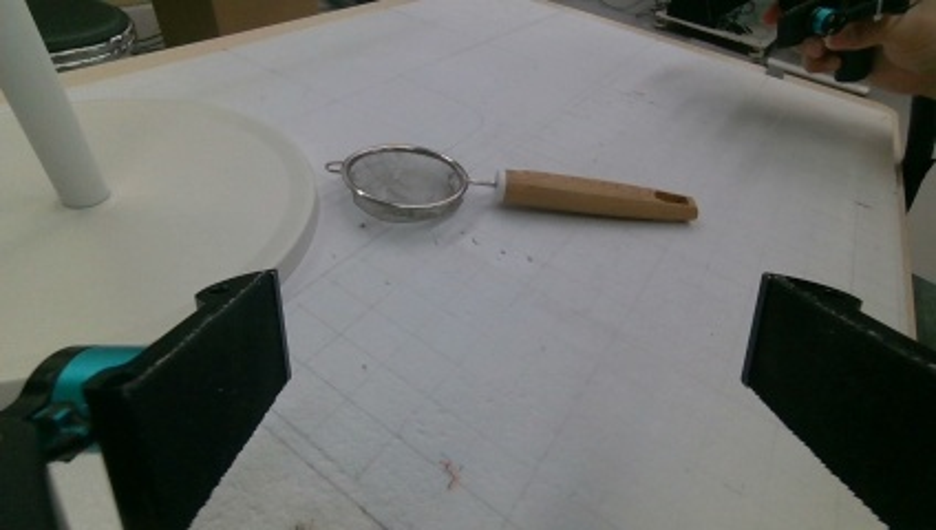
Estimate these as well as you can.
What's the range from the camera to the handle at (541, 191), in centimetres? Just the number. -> 27.4
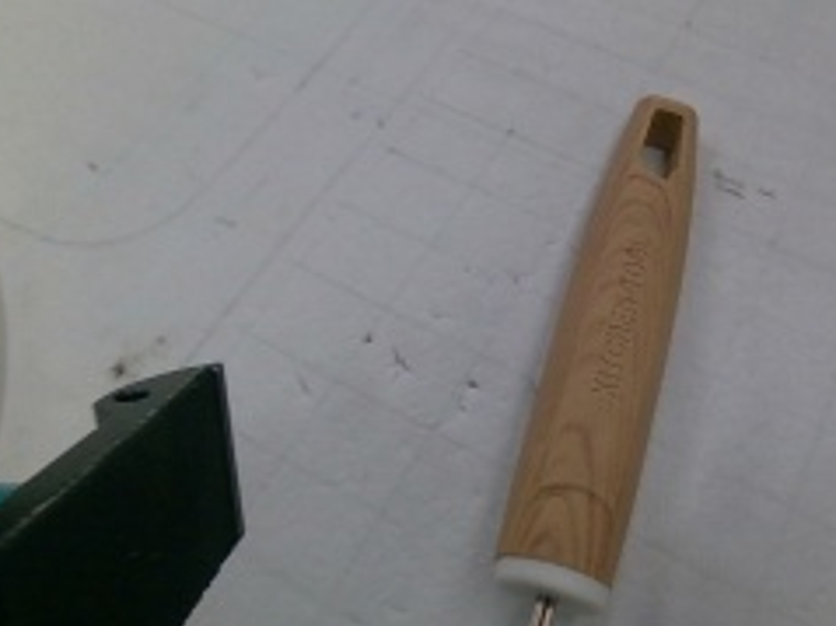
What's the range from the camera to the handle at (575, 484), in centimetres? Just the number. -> 13.4
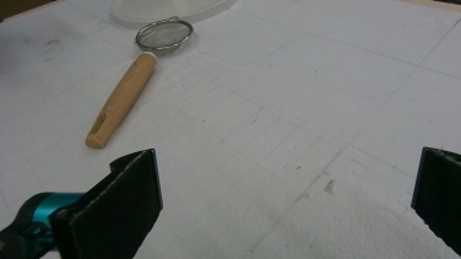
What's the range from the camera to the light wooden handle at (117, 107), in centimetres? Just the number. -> 23.5
